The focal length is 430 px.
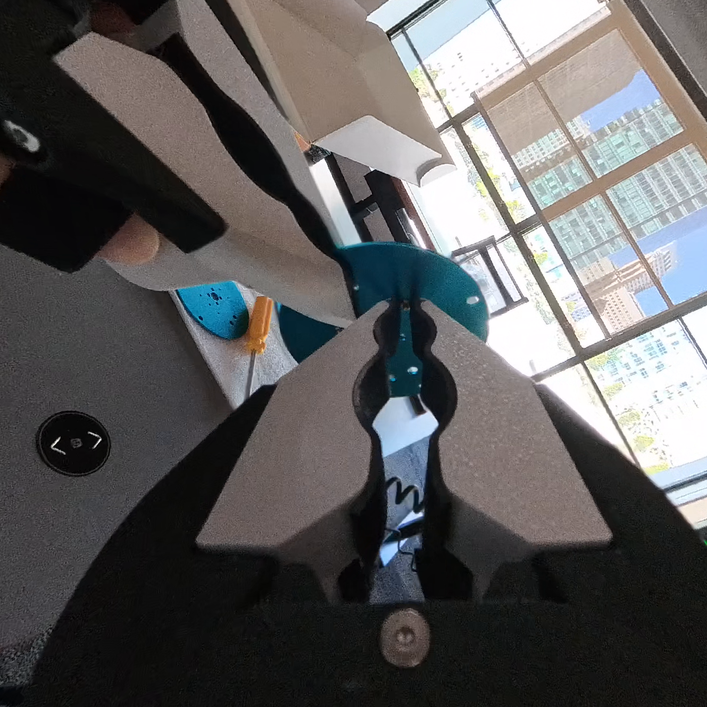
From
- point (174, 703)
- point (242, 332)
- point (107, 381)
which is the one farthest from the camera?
point (242, 332)

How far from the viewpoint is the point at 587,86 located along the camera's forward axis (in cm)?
331.7

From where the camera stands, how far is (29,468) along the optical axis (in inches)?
8.73

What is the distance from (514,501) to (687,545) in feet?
0.083

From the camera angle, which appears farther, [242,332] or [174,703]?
[242,332]

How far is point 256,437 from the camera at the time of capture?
86mm

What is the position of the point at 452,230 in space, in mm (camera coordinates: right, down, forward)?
(946, -1154, 3852)

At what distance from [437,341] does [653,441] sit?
3.883 m

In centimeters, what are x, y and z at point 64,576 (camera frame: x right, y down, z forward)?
(-12.4, 9.8, 21.3)

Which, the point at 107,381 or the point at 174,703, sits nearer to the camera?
the point at 174,703

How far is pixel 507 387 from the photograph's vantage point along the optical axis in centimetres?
9.1

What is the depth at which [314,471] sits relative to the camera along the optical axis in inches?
3.07

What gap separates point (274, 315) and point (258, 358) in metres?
0.068

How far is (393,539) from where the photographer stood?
184.0cm

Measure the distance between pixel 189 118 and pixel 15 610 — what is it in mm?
203

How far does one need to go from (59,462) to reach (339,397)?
0.201m

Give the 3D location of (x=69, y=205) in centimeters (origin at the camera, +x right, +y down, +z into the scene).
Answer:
(-6.2, -3.3, 10.4)

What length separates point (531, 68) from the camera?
3.535m

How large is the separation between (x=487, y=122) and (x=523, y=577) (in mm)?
4401

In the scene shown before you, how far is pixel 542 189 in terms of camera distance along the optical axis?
3486mm

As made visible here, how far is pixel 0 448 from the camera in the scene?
21.6cm

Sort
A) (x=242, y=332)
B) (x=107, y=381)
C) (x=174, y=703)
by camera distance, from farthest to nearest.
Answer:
1. (x=242, y=332)
2. (x=107, y=381)
3. (x=174, y=703)
